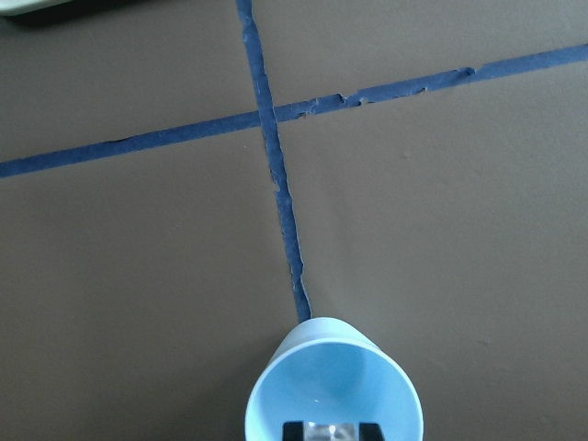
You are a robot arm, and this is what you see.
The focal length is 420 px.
### Using depth, how far is the point at (474, 238) from the point at (559, 33)?
A: 5.4 in
B: 3.7 in
C: 2.5 in
A

### Can you tell how far the point at (457, 47) is from the camera?
A: 10.3 in
B: 17.4 in
A

### Estimate the camera's range to the point at (37, 30).
A: 10.6 in
B: 20.5 in
C: 39.7 in
A

